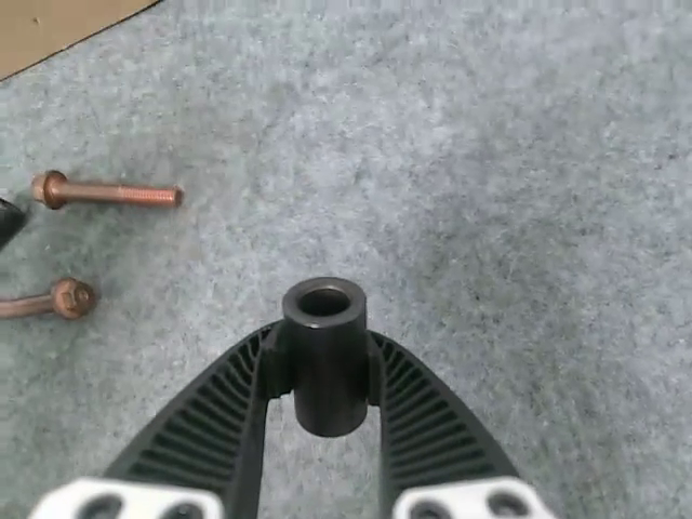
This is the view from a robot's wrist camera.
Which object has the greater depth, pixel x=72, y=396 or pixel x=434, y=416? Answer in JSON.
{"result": "pixel x=72, y=396"}
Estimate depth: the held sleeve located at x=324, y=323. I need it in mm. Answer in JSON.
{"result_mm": 110}
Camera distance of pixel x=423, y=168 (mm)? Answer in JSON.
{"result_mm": 242}
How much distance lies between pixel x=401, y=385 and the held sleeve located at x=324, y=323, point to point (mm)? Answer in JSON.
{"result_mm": 22}
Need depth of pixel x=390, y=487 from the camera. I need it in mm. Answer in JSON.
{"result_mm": 81}
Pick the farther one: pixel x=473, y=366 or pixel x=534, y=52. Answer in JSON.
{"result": "pixel x=534, y=52"}
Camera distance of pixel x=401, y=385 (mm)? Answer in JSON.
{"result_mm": 108}
